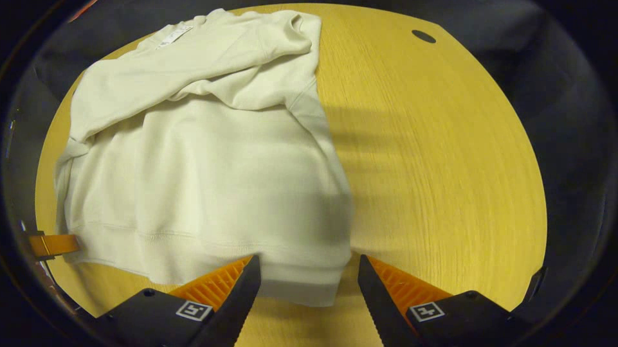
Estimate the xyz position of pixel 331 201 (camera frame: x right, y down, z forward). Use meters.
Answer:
(0.018, 0.026, 0.167)

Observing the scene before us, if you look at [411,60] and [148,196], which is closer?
[148,196]

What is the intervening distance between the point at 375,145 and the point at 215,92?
17.2 cm

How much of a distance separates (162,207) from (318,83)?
222 millimetres

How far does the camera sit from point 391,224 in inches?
6.58

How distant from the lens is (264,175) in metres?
0.171

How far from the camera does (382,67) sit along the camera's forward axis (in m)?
0.239

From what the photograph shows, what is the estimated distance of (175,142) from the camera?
17.3 centimetres

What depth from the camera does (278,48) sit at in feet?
0.643

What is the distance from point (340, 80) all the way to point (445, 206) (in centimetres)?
19.9

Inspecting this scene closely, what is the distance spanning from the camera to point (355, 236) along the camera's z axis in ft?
0.535

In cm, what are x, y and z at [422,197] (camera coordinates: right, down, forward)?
(11.0, 2.6, 17.6)

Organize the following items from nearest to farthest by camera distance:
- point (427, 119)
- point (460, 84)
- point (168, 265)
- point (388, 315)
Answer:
point (388, 315), point (168, 265), point (427, 119), point (460, 84)

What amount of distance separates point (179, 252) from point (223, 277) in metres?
0.068

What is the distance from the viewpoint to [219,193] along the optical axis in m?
0.162

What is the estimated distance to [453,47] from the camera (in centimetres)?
29.9

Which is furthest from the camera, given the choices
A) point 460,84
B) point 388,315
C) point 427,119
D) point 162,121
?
point 460,84

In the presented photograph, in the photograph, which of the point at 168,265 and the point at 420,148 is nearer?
the point at 168,265

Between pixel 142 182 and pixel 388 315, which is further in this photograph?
pixel 142 182

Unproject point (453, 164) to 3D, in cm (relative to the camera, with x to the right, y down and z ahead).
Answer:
(16.1, -1.2, 19.0)

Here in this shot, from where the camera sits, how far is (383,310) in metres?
0.083

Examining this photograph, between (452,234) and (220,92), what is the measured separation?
28.7 centimetres

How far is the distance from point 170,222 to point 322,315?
16.1 centimetres
